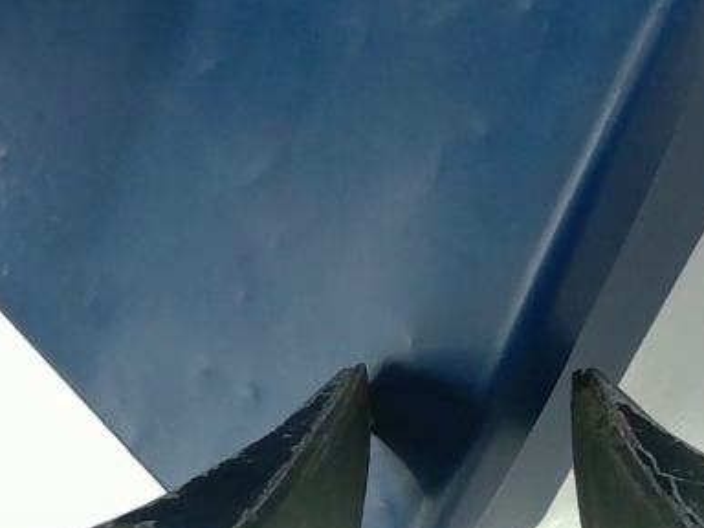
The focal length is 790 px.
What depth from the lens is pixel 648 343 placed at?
174 millimetres

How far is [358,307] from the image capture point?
146 mm

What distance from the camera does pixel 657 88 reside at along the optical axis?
0.357 ft

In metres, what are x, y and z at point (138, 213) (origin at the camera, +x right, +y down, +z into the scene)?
(-0.047, -0.011, 0.190)

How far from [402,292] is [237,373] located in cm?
4.9

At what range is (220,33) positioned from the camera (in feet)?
0.546

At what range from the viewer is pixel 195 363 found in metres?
0.180

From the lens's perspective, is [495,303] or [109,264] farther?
[109,264]

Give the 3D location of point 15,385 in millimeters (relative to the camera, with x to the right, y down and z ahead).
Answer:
(-144, 54, 370)

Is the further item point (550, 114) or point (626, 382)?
point (626, 382)

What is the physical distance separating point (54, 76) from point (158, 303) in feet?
0.217

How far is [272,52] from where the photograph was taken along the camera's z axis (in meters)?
0.157

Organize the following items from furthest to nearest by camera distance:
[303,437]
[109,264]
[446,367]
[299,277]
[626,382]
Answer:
[109,264]
[626,382]
[299,277]
[446,367]
[303,437]

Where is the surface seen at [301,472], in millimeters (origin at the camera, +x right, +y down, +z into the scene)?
(-6, 25, 95)

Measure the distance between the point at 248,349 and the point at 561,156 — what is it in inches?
3.17

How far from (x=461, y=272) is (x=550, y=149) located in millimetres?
26

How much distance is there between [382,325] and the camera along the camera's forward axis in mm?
143

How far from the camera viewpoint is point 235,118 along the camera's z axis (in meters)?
0.165

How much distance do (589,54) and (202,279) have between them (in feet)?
0.320

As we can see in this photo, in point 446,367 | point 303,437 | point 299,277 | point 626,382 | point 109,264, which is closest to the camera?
point 303,437

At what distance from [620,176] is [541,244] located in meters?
0.016

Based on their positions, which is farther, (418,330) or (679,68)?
(418,330)

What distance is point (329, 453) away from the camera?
105 millimetres
